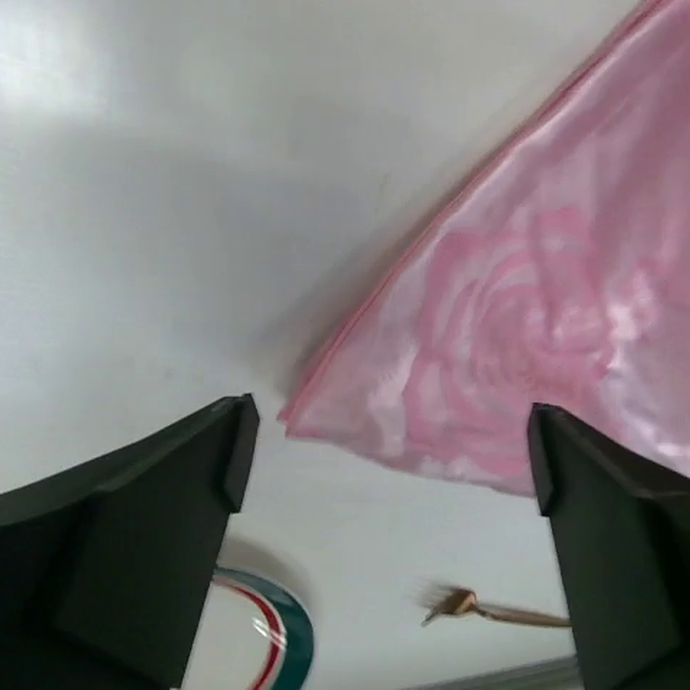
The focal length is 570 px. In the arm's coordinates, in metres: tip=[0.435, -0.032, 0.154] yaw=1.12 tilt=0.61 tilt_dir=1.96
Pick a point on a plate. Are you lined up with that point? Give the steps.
Plate: at (256, 636)
Where the gripper would land, going straight down: (276, 273)
Error right in the picture ≈ -0.036 m
Error up in the picture ≈ -0.233 m
Picture right, in the arm's axes = (cos(yaw), sin(yaw)) = (cos(1.12), sin(1.12)) = (0.436, 0.900)
Picture up, in the arm's axes = (-sin(yaw), cos(yaw)) = (-0.900, 0.436)
Move = error right × picture right + error up × picture up = -0.036 × (0.436, 0.900) + (-0.233) × (-0.900, 0.436) = (0.194, -0.134) m
New position = tip + move = (0.435, -0.032) + (0.194, -0.134) = (0.629, -0.166) m
Distance to move = √(0.194² + (-0.134)²) = 0.236 m
Lined up (within 0.02 m)? 0.236 ≥ 0.02, so no
